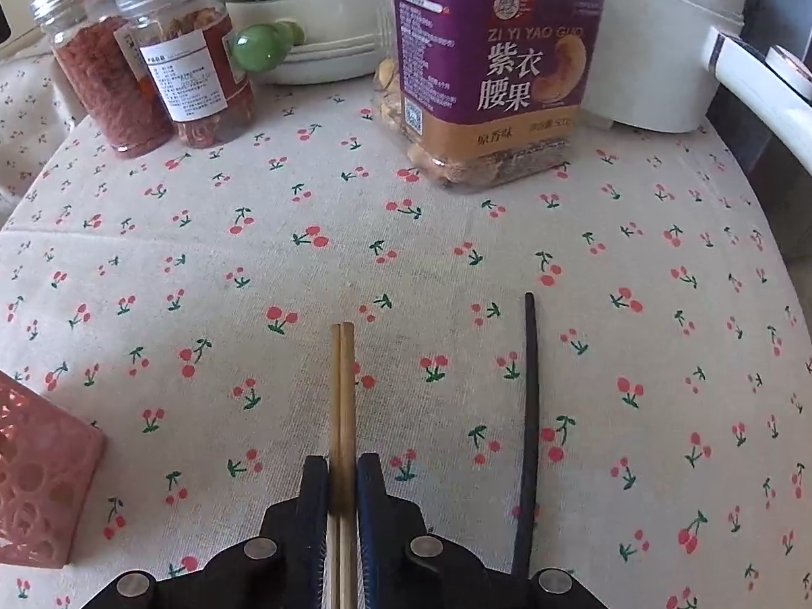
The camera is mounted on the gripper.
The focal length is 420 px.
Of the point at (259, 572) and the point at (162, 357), the point at (259, 572) is higher.
